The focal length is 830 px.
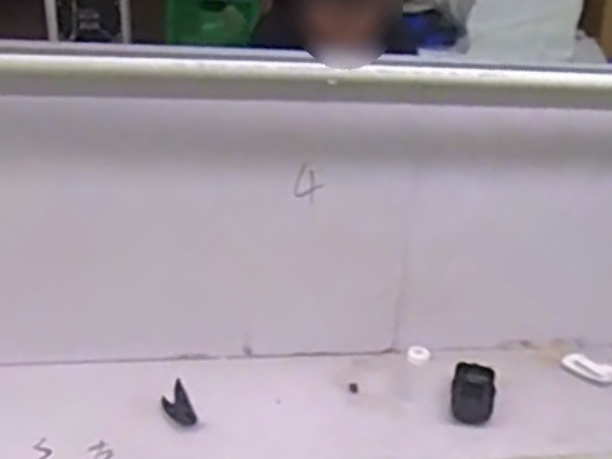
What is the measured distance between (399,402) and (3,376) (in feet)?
1.57

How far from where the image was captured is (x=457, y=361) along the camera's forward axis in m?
1.08

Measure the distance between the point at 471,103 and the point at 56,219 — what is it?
1.727 feet

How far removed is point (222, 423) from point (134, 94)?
15.14 inches

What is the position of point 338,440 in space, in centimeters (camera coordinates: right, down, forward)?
(3.6, 23.7, 94.0)

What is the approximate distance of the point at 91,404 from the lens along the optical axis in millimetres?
956

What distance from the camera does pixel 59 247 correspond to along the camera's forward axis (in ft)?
3.42

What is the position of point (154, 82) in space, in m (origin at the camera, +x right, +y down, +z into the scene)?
(-0.168, -0.163, 0.923)

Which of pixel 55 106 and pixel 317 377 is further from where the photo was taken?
pixel 317 377

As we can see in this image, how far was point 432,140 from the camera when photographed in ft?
3.32

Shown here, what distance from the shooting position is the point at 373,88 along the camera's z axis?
38.24 inches

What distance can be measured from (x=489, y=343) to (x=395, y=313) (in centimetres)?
14.5

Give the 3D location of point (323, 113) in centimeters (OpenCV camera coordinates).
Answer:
(2.1, -13.7, 97.7)

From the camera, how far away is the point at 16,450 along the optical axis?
0.88 meters

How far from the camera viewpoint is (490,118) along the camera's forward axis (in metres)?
1.00

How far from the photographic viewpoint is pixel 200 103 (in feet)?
3.12

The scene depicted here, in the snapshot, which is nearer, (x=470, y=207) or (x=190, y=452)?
(x=190, y=452)

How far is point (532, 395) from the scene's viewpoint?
3.385 feet

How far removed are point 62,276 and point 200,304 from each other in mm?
175

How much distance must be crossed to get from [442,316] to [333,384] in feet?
0.61

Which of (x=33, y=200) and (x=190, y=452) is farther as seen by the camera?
(x=33, y=200)
